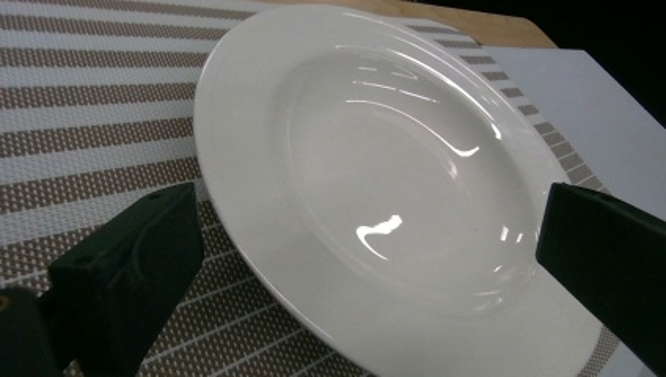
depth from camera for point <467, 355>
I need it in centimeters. It's roughly 11.7 cm from the lens.
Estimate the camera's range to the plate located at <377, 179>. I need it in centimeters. About 18.1 cm.
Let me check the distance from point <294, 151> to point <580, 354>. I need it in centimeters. About 14.5 cm, straight-line.
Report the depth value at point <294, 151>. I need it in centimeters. 16.1 cm from the camera.
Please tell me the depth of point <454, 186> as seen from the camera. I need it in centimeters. Point <454, 186> sits about 20.3 cm away.
